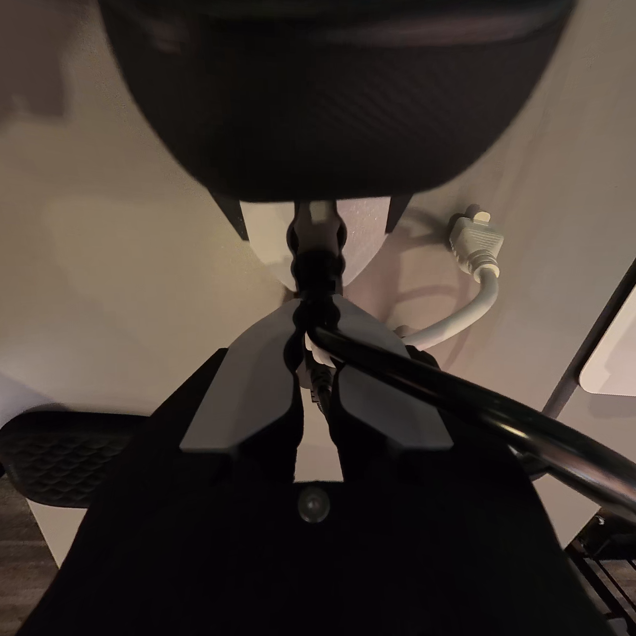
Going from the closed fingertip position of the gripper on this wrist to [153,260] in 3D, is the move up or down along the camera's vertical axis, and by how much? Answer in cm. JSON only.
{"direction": "up", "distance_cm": 4.0}

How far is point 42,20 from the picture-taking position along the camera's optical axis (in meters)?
0.15

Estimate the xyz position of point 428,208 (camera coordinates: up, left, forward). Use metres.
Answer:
(0.085, -0.086, 0.207)

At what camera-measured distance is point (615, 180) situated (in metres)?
0.20

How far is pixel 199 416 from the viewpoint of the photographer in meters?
0.07

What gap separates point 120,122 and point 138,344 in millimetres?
170

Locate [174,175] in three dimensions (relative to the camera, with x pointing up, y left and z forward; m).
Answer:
(0.101, 0.101, 0.189)

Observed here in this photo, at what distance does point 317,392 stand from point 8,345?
0.28 meters

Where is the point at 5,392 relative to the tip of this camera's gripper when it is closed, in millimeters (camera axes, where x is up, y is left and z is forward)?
(-77, 296, 108)

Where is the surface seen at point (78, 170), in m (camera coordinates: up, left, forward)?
(0.102, 0.165, 0.184)

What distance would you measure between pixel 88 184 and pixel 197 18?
0.23 meters

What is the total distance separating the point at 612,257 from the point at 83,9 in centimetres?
41.5

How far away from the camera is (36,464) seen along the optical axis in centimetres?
26.6

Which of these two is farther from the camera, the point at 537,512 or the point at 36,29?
the point at 36,29

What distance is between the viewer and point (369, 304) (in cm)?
23.7

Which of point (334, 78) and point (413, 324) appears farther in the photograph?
point (413, 324)

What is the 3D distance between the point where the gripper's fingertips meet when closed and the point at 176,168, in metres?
0.14

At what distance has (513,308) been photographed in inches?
9.69

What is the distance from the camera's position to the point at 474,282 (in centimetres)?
23.4

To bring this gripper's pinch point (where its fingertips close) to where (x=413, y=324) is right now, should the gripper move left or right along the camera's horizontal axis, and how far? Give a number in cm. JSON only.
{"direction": "right", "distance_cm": 8.9}

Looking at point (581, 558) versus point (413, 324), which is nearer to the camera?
point (413, 324)

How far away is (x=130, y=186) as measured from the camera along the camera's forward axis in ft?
0.62

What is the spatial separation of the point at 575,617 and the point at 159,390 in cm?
29.7

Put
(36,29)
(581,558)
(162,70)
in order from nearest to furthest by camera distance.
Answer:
(162,70), (36,29), (581,558)

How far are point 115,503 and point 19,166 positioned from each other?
0.818 feet

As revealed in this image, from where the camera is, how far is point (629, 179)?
0.20 m

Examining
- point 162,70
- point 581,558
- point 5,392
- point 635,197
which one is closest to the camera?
point 162,70
